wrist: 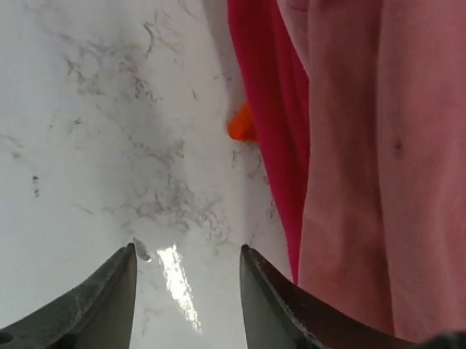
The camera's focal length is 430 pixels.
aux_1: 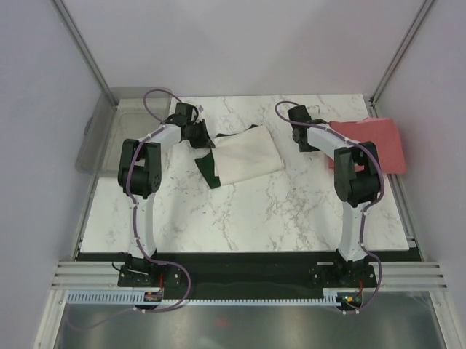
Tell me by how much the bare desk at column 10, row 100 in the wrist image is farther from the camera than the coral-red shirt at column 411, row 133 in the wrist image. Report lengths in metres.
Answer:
0.054
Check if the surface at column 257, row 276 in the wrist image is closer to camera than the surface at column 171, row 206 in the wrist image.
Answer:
Yes
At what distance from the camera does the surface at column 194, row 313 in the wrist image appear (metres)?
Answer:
0.208
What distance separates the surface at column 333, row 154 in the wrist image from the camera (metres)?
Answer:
0.144
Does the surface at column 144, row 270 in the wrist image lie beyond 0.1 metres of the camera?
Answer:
Yes
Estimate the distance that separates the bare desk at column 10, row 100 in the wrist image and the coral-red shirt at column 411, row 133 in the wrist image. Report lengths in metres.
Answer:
0.148
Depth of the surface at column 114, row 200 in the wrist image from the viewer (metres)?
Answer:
0.188
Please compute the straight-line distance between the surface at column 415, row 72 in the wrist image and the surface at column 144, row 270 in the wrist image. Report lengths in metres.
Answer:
0.141
